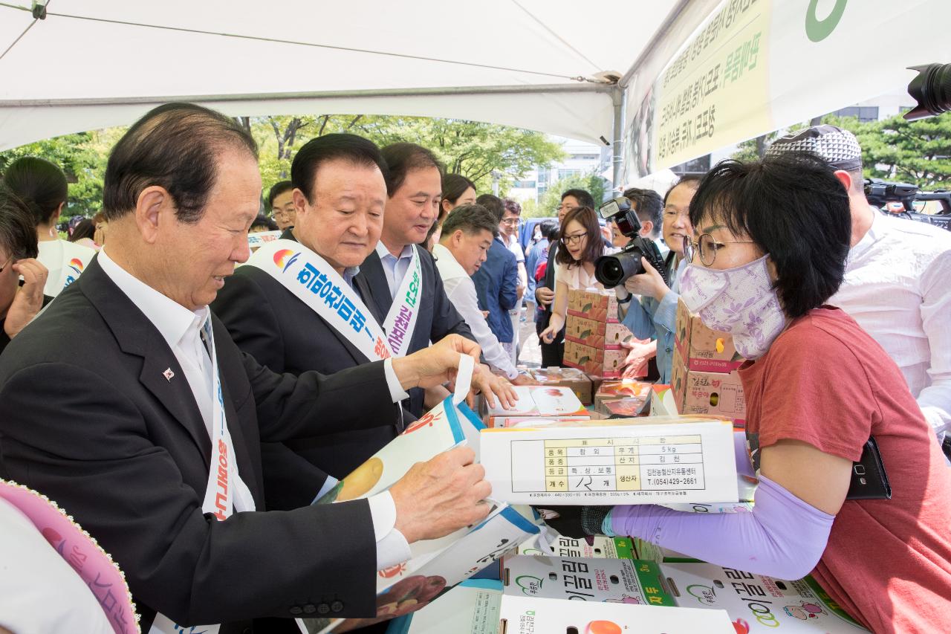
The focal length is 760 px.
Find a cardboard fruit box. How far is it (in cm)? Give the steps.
Position in the image: (757, 600)
Opposite edges: (664, 575), (865, 630)
Span in the image = sqrt((865 - 664)**2 + (630 - 575)**2) = 208 px
Real span ~ 31.8 cm
Depth = focal length * real span / span in the image = 760 * 31.8 / 208 = 116.2 cm
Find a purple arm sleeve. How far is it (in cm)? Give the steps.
Position in the image: (738, 535)
Opposite edges: (603, 525), (828, 539)
Span in the image = sqrt((828 - 603)**2 + (539 - 525)**2) = 225 px
Real span ~ 32.2 cm
Depth = focal length * real span / span in the image = 760 * 32.2 / 225 = 108.8 cm
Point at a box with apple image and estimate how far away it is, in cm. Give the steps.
Position in the image: (611, 463)
Opposite edges: (482, 464), (733, 458)
Span in the image = sqrt((733 - 482)**2 + (464 - 458)**2) = 251 px
Real span ~ 34.4 cm
Depth = focal length * real span / span in the image = 760 * 34.4 / 251 = 104.2 cm
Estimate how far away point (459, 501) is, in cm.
102.8
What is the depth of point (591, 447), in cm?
104.4
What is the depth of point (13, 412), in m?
0.929
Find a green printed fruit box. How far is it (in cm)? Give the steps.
Position in the image: (605, 617)
Opposite edges: (500, 613), (732, 626)
Span in the image = sqrt((732 - 500)**2 + (626 - 613)**2) = 232 px
Real span ~ 30.7 cm
Depth = focal length * real span / span in the image = 760 * 30.7 / 232 = 100.6 cm
